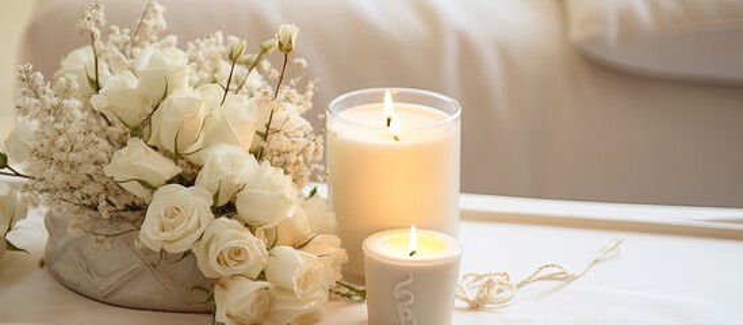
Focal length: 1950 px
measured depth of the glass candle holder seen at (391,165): 5 ft
